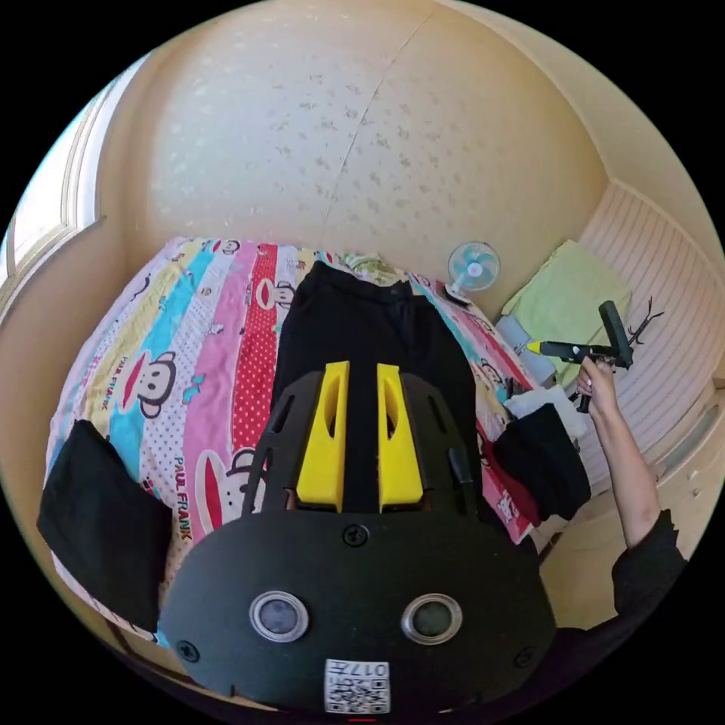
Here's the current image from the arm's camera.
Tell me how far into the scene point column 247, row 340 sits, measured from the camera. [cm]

56.6

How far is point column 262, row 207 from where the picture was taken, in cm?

91.8

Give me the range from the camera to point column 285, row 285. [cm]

81.4

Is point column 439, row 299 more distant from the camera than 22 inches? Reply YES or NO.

YES

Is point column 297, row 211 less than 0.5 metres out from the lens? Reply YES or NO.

NO

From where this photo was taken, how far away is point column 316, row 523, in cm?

4.8

